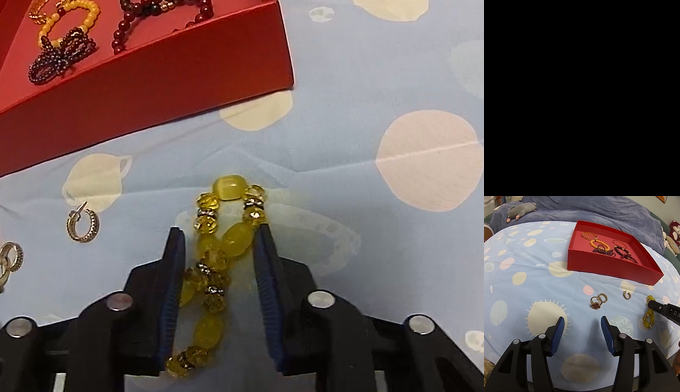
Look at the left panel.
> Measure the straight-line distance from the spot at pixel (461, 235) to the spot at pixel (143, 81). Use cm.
~14.1 cm
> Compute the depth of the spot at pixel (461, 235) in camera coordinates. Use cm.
Maybe 10.8 cm.
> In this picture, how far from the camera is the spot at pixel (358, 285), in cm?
Approximately 11.4 cm.
